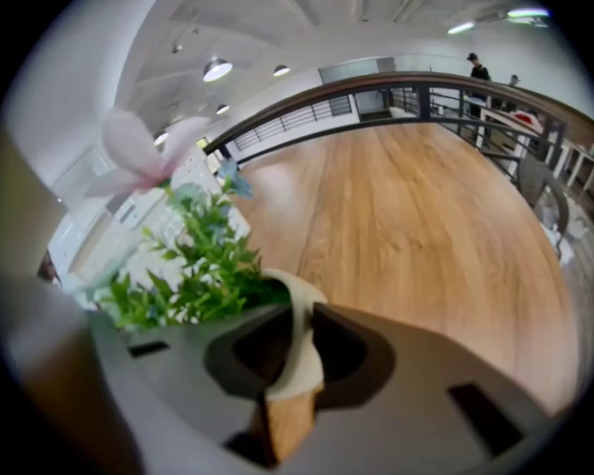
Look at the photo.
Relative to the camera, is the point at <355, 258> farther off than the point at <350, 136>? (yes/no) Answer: no
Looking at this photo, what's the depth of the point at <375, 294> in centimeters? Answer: roughly 14.1 cm
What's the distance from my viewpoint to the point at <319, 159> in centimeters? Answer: roughly 42.4 cm
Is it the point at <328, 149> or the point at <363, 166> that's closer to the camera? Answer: the point at <363, 166>
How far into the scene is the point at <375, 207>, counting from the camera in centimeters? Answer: roughly 21.6 cm
